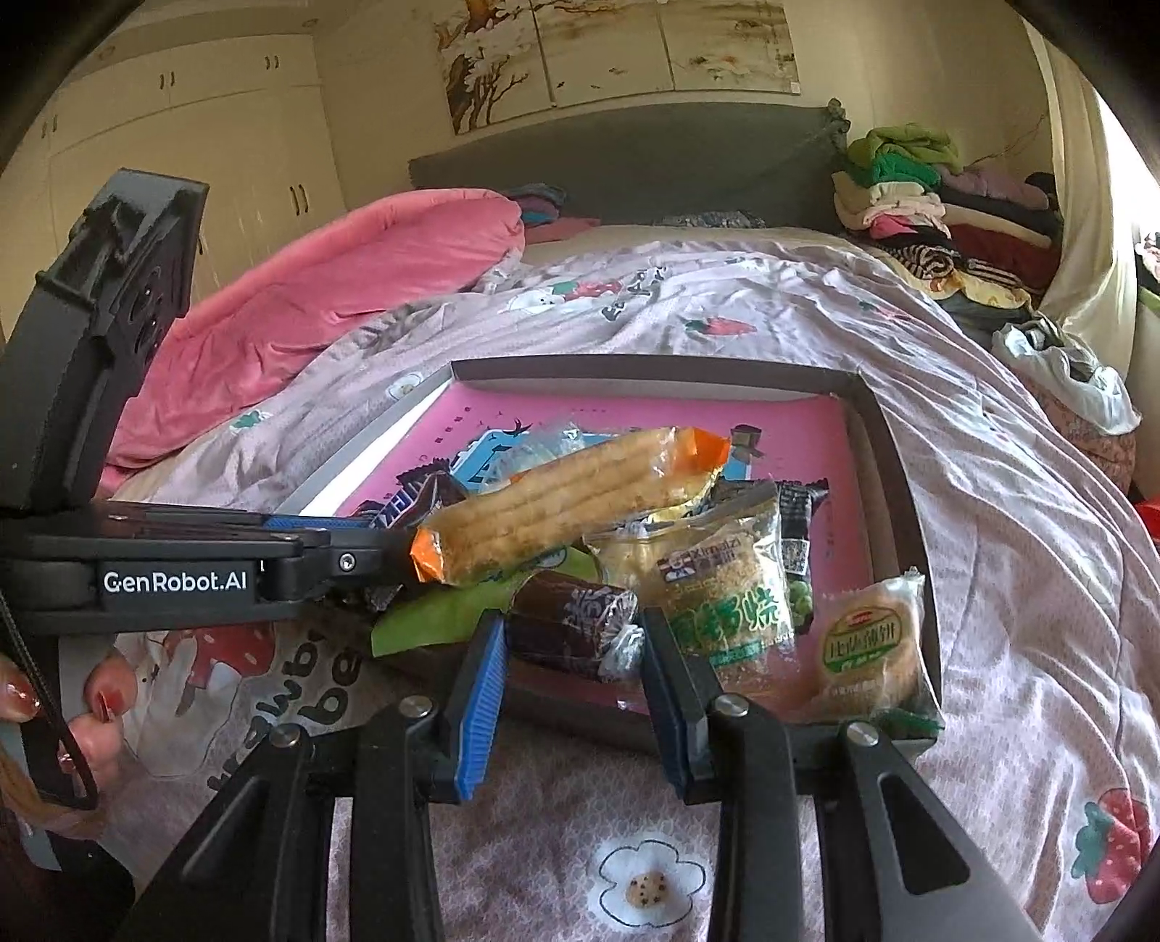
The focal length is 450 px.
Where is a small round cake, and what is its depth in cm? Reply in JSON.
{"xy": [870, 644], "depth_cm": 10.1}
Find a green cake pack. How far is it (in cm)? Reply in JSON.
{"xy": [725, 601], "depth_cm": 11.5}
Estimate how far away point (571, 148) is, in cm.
159.0
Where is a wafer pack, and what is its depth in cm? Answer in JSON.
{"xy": [566, 514], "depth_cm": 12.5}
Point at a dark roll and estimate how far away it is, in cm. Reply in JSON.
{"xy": [572, 622], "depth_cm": 10.8}
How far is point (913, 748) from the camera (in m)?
0.08
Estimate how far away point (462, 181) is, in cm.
183.7
